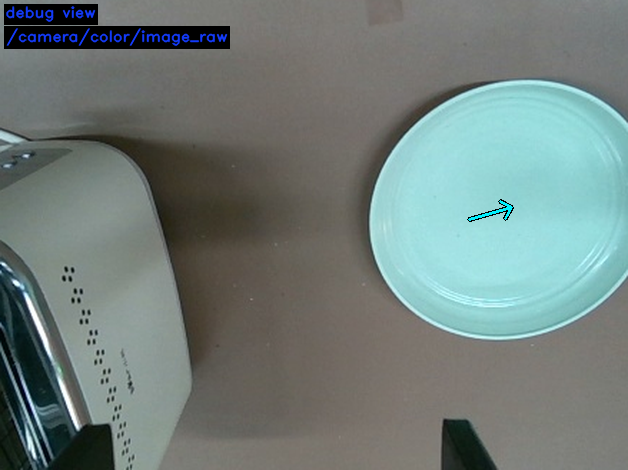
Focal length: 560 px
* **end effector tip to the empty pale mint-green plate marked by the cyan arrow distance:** 0.298 metres
